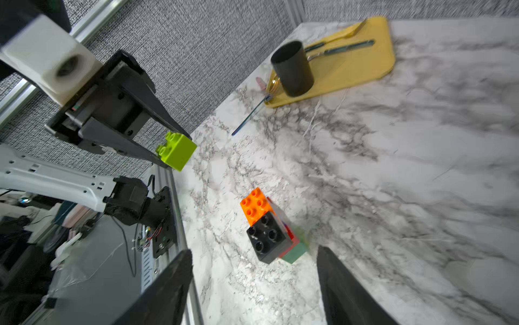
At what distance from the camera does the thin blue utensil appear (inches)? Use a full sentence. The image puts the thin blue utensil at a depth of 21.4 inches.
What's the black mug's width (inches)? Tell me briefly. The true width of the black mug is 3.1 inches.
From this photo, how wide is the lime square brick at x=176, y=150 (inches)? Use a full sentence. Edge to edge, the lime square brick at x=176, y=150 spans 1.2 inches.
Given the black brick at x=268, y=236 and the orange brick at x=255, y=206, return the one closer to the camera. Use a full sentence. Between the black brick at x=268, y=236 and the orange brick at x=255, y=206, the one closer to the camera is the black brick.
